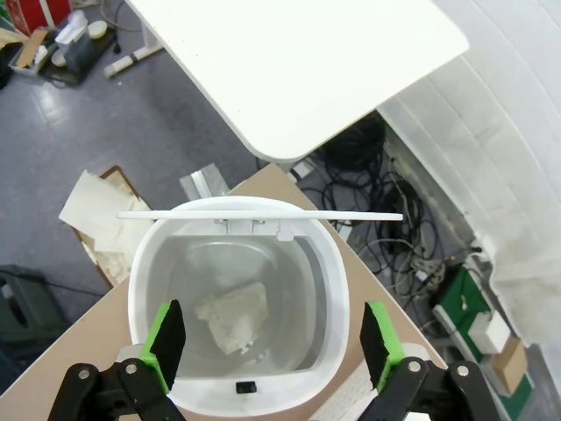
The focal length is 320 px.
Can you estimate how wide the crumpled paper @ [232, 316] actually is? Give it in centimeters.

5.9 centimeters

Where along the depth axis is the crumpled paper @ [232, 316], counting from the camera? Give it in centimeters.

29.1 centimeters

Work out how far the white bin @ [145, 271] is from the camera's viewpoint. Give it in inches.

6.8 inches

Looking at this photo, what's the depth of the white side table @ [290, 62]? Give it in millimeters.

399 millimeters

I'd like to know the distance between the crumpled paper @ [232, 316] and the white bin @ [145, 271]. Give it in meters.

0.138 meters

